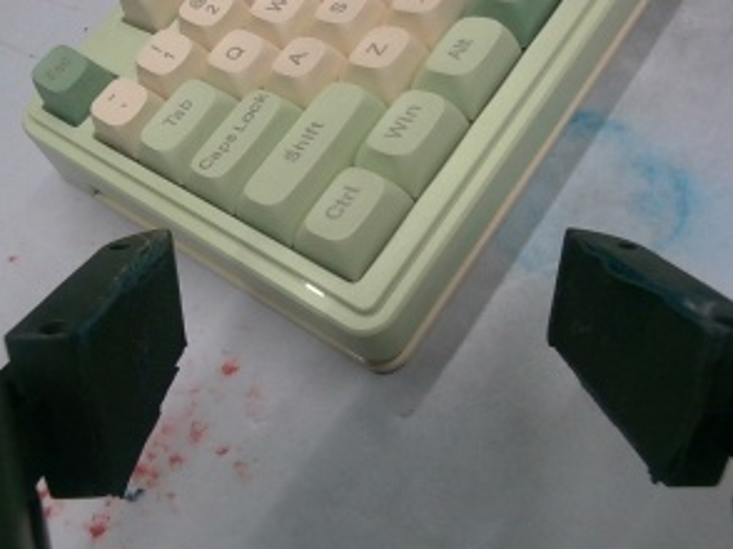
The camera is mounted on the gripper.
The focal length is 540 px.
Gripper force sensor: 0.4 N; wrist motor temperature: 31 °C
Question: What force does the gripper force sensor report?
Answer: The gripper force sensor reports 0.4 N.

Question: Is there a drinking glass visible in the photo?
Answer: No, there is not.

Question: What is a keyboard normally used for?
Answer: It is normally used for typing text and commands into a computer.

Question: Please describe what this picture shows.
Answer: The picture shows the corner of a green keyboard with green and cream keys on a pale surface marked with red and blue stains, with two dark gripper jaws in the foreground.

